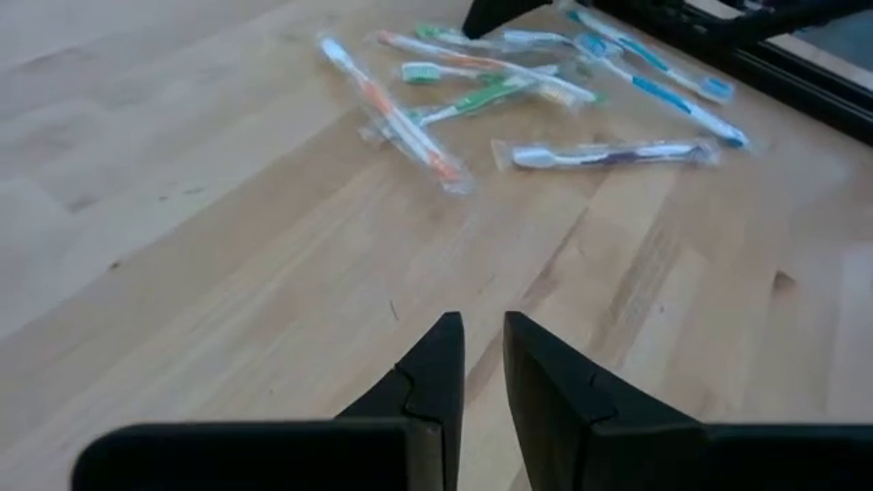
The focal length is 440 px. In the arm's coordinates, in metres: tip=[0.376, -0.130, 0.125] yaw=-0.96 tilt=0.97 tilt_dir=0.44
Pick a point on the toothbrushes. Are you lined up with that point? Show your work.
Toothbrushes: pixel (547, 94)
Spot straight below the gripper: (398, 436)
Error right in the picture ≈ 0.118 m
Error up in the picture ≈ 0.289 m
Picture right, in the arm's axes = (cos(yaw), sin(yaw)) = (cos(-0.96), sin(-0.96)) = (0.574, -0.819)
Picture up, in the arm's axes = (-sin(yaw), cos(yaw)) = (0.819, 0.574)
Move = error right × picture right + error up × picture up = 0.118 × (0.574, -0.819) + 0.289 × (0.819, 0.574) = (0.304, 0.069) m
Target = tip + move = (0.376, -0.130) + (0.304, 0.069) = (0.680, -0.061) m
Length of the move = √(0.304² + 0.069²) = 0.312 m
Lined up (within 0.02 m)? 0.312 ≥ 0.02, so no
